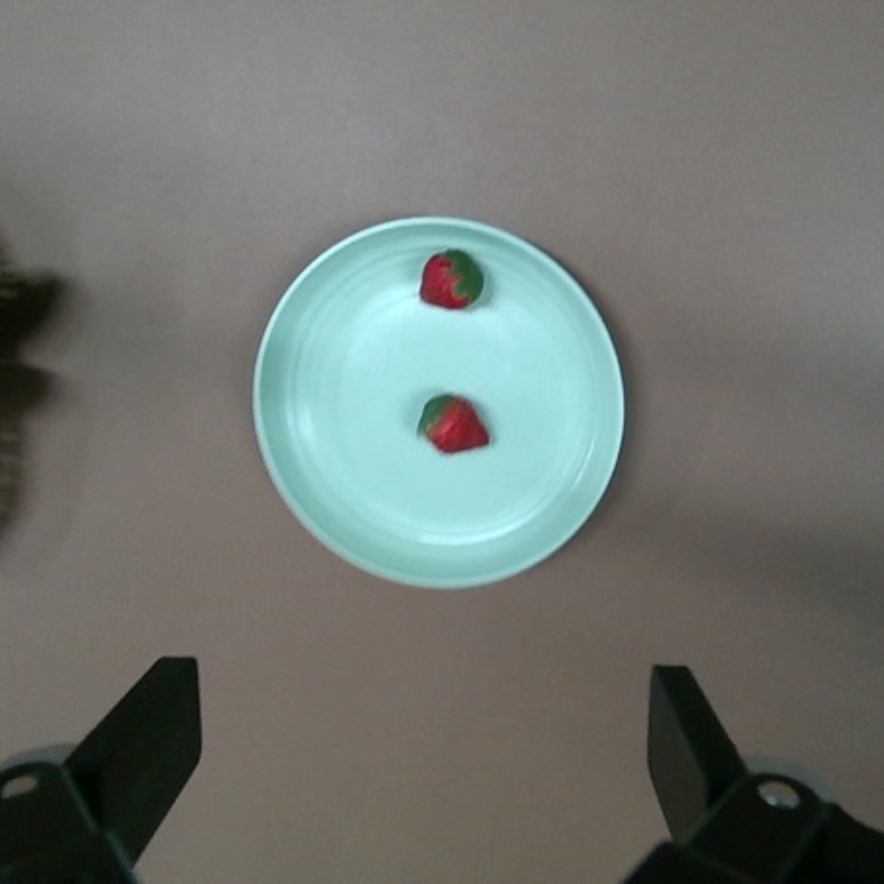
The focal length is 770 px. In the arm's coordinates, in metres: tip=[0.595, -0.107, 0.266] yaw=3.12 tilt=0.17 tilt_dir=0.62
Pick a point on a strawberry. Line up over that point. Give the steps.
Strawberry: at (452, 283)
Spot straight below the gripper: (519, 441)
Error right in the picture ≈ -0.030 m
Error up in the picture ≈ 0.087 m
Picture right, in the arm's axes = (cos(yaw), sin(yaw)) = (cos(3.12), sin(3.12)) = (-1.000, 0.022)
Picture up, in the arm's axes = (-sin(yaw), cos(yaw)) = (-0.022, -1.000)
Move = error right × picture right + error up × picture up = -0.030 × (-1.000, 0.022) + 0.087 × (-0.022, -1.000) = (0.028, -0.088) m
New position = tip + move = (0.595, -0.107) + (0.028, -0.088) = (0.623, -0.195) m
Distance to move = √(0.028² + (-0.088)²) = 0.092 m
Lined up before moving (within 0.02 m)? 0.092 ≥ 0.02, so no
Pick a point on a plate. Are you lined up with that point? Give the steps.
Plate: at (356, 352)
Spot straight below the gripper: (519, 441)
Error right in the picture ≈ -0.091 m
Error up in the picture ≈ 0.050 m
Picture right, in the arm's axes = (cos(yaw), sin(yaw)) = (cos(3.12), sin(3.12)) = (-1.000, 0.022)
Picture up, in the arm's axes = (-sin(yaw), cos(yaw)) = (-0.022, -1.000)
Move = error right × picture right + error up × picture up = -0.091 × (-1.000, 0.022) + 0.050 × (-0.022, -1.000) = (0.090, -0.052) m
New position = tip + move = (0.595, -0.107) + (0.090, -0.052) = (0.685, -0.159) m
Distance to move = √(0.090² + (-0.052)²) = 0.104 m
Lined up (within 0.02 m)? 0.104 ≥ 0.02, so no
